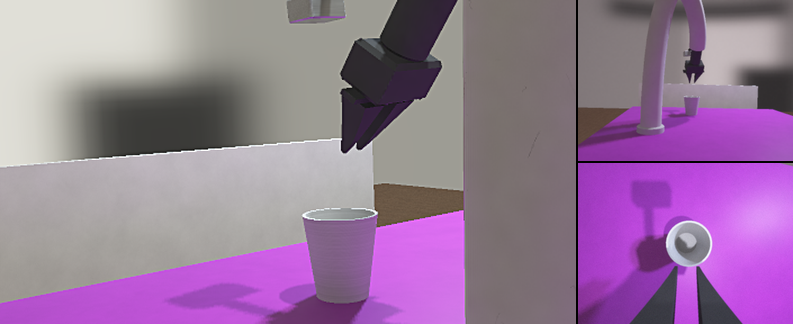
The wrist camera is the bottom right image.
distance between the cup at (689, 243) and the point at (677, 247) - 3.0cm.
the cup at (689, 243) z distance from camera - 28.1cm.
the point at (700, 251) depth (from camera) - 23.8cm.
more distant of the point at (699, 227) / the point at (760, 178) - The point at (760, 178).
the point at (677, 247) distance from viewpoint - 27.8cm.
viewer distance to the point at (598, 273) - 27.6cm.
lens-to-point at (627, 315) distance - 28.1cm.
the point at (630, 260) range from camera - 27.9cm.
